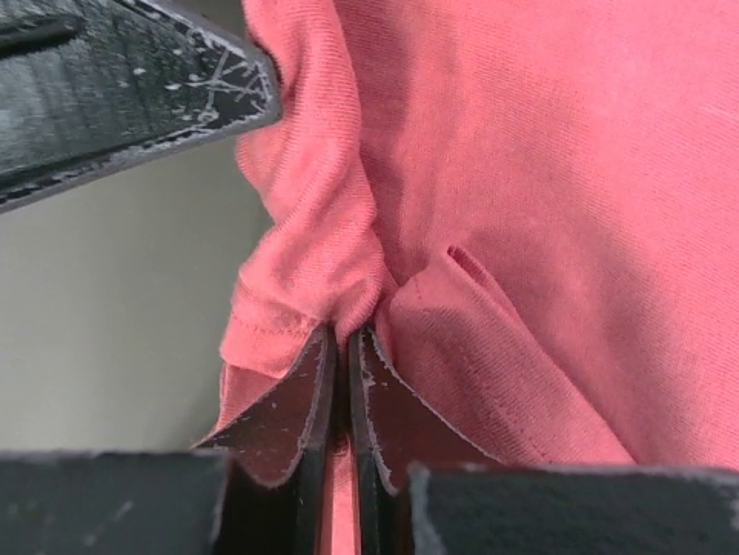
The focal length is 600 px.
Q: Point column 194, row 76 is how far from point column 507, row 405, in meters? Digits only.
A: 0.090
Q: How far away from the viewer does point column 74, row 176 sit, in meters? Digits only.
A: 0.100
Q: So how far away from us is point column 642, row 352 in this picture, in meters? Digits only.
A: 0.129
Q: is point column 736, row 277 further away than 0.058 m from cam
Return a boolean.
A: true
